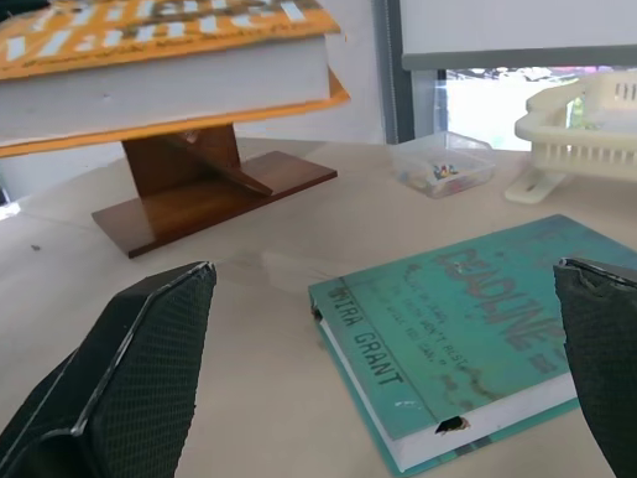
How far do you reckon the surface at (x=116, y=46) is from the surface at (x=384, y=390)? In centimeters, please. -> roughly 20.7 cm
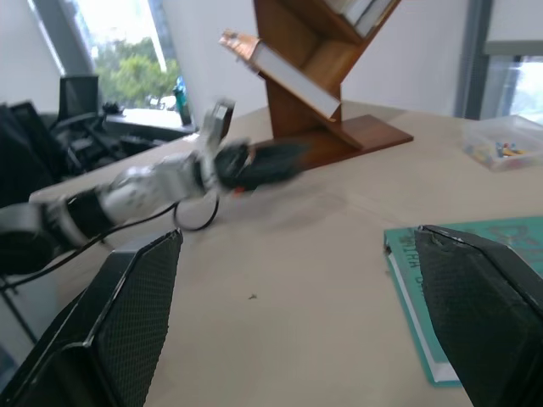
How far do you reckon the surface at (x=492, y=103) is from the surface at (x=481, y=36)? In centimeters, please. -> roughly 16.2 cm
